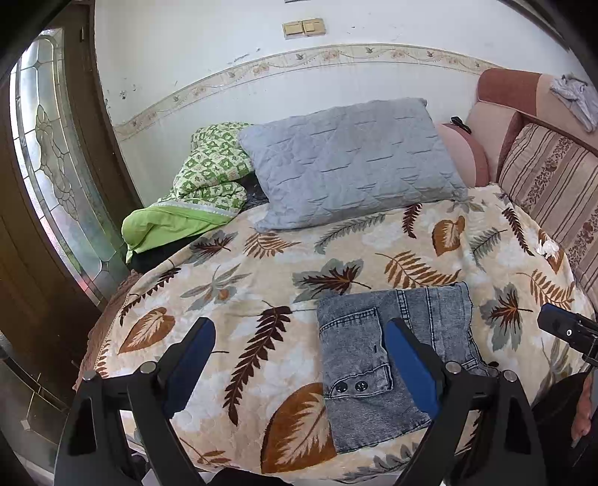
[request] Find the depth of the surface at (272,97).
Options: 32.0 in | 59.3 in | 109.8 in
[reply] 32.0 in
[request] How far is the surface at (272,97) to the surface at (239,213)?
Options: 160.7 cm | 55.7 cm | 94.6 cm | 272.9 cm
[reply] 55.7 cm
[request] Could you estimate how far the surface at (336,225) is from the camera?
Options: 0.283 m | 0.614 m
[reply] 0.614 m
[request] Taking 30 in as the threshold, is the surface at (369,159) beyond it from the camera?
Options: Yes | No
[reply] No
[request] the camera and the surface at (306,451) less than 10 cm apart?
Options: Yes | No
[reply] No
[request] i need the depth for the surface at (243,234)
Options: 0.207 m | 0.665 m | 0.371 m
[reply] 0.665 m
